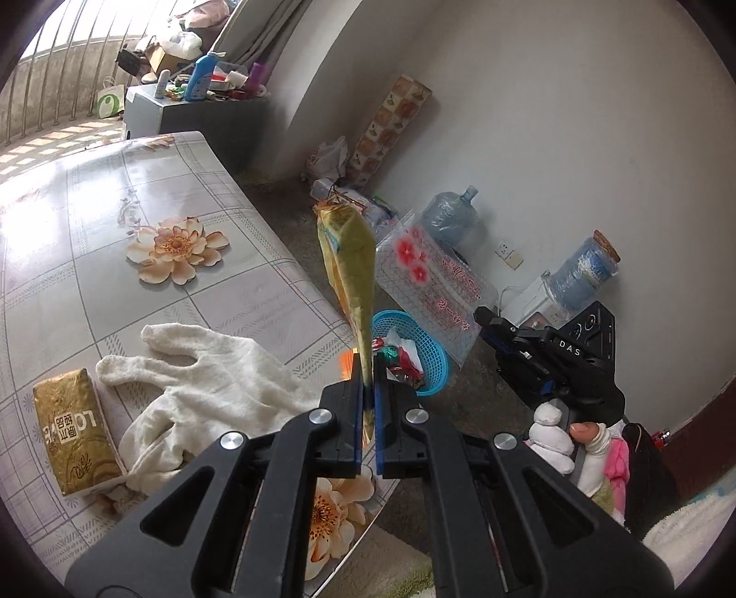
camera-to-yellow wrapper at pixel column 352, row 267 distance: 8.8 cm
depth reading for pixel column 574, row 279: 117.4 cm
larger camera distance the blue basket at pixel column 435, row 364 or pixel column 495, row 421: pixel column 495, row 421
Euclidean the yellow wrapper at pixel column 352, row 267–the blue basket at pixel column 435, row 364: 73.0 cm
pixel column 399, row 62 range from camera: 125.5 cm
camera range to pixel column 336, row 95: 116.0 cm
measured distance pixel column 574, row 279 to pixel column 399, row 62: 156.6 cm
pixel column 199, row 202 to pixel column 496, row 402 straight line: 123.3 cm
